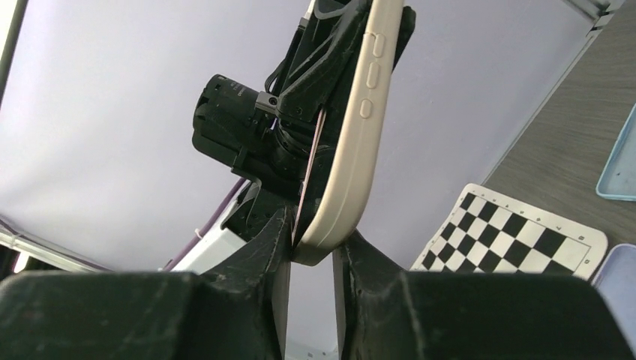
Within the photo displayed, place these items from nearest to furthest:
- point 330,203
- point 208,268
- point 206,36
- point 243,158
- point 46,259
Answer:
point 330,203 → point 243,158 → point 208,268 → point 206,36 → point 46,259

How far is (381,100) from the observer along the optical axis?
0.334ft

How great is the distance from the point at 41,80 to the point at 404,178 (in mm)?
772

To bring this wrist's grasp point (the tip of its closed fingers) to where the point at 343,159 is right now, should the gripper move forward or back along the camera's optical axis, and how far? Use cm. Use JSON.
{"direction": "back", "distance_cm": 5.6}

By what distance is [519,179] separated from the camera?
57.2 cm

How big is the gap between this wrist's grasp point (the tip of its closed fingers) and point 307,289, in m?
0.709

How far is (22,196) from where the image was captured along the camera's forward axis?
709 mm

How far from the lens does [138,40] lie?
24.40 inches

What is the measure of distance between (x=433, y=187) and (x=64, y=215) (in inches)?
33.21

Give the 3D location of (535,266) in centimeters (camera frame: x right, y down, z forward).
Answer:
(30.9, 12.2, 45.9)

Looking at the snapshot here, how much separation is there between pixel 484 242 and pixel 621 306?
0.754 ft

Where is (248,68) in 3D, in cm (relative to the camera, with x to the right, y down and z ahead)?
(-14.2, -22.5, 64.6)

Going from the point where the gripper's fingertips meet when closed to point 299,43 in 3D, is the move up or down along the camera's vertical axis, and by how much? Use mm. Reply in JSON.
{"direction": "up", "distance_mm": 114}

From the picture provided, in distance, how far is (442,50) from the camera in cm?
65.0

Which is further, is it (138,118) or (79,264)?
(79,264)

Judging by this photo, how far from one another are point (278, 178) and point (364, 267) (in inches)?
8.79

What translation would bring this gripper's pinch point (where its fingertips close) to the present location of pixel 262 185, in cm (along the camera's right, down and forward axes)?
(-4.8, -1.3, 14.2)

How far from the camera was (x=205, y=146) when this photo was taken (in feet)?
0.964

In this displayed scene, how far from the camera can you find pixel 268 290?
80 millimetres

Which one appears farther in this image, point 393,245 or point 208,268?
point 393,245

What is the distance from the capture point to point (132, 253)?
0.765 m

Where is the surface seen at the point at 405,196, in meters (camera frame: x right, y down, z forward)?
(0.197, 0.036, 0.750)

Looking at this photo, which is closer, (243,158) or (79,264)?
(243,158)

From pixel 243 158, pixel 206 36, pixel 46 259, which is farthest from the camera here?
pixel 46 259

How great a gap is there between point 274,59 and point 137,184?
1.326 feet

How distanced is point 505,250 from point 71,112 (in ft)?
2.815

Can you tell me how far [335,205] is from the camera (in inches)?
3.71
